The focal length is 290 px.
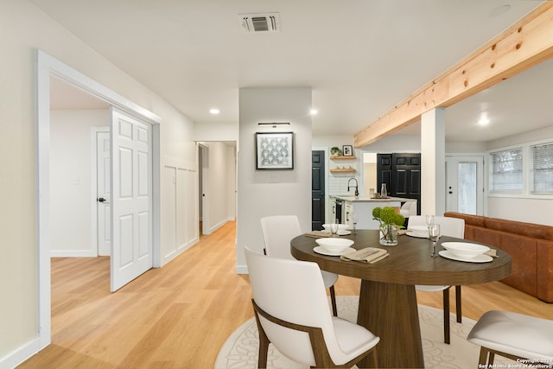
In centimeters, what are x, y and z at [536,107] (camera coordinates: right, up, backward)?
(431, 128, -487)

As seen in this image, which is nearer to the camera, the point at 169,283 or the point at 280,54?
the point at 280,54

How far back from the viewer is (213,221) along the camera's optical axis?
293 inches

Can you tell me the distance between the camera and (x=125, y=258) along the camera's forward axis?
11.5ft

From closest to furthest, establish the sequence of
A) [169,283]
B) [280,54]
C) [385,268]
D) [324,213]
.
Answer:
[385,268], [280,54], [169,283], [324,213]

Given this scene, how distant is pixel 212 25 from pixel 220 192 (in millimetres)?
6309

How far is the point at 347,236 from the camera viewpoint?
7.29ft

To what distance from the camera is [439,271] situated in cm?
128

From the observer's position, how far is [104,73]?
2.97 m

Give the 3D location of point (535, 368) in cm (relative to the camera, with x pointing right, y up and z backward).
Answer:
(112, -80, -127)

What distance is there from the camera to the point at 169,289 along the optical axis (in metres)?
3.31

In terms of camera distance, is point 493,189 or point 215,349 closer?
point 215,349

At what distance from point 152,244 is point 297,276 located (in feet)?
12.0

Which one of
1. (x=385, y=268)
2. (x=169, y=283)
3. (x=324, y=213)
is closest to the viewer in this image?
(x=385, y=268)

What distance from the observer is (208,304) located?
9.50 feet

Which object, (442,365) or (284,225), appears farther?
(284,225)

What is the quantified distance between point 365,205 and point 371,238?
9.85ft

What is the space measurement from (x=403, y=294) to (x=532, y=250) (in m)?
2.15

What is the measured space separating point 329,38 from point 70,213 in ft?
15.8

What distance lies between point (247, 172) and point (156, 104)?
1625 millimetres

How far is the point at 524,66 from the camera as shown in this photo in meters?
2.32

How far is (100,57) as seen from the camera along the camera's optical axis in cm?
289

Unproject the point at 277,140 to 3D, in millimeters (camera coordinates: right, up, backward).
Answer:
(17, 580, -3859)
